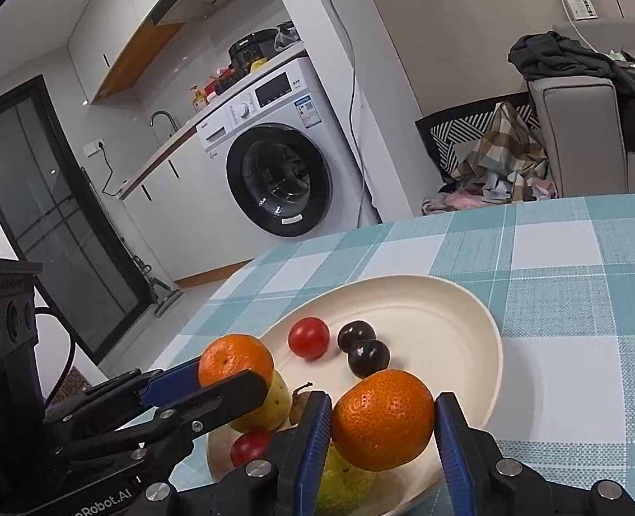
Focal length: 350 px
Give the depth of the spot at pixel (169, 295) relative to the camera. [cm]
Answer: approximately 233.6 cm
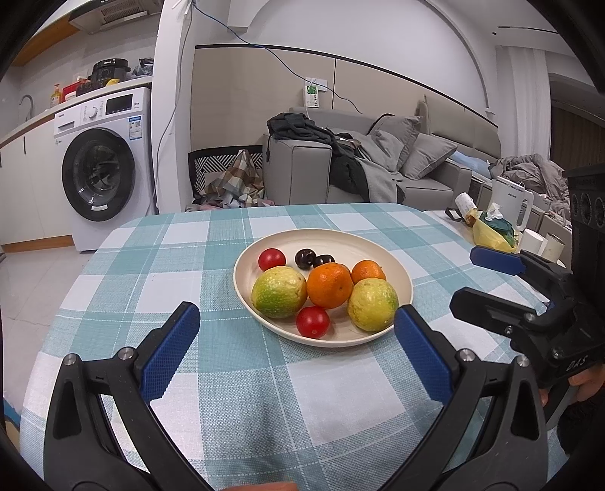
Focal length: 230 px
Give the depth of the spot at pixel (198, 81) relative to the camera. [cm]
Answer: approximately 119.7 cm
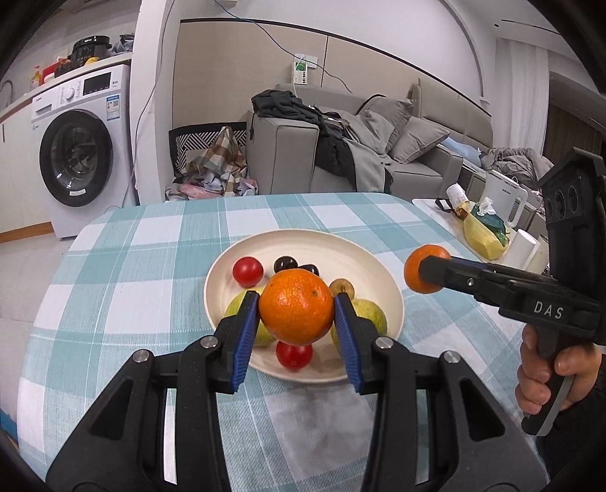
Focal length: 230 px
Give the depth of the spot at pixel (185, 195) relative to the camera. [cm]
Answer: approximately 112.5 cm
